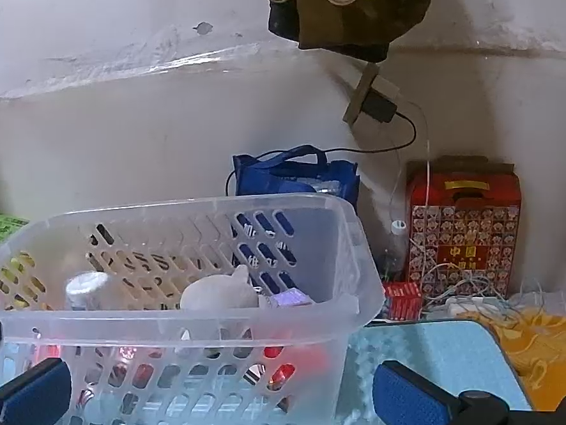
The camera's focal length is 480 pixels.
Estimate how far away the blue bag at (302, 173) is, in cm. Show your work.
Physical span ≈ 27.0 cm
Edge pixels: (232, 165), (360, 180)
Span in pixels = sqrt((360 - 232)^2 + (180 - 165)^2) = 129 px
Distance = focal length * physical span / span in pixels = 480 * 27.0 / 129 = 100.5 cm
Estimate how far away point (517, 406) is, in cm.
29.3
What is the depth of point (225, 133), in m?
1.01
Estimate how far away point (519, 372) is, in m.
0.63
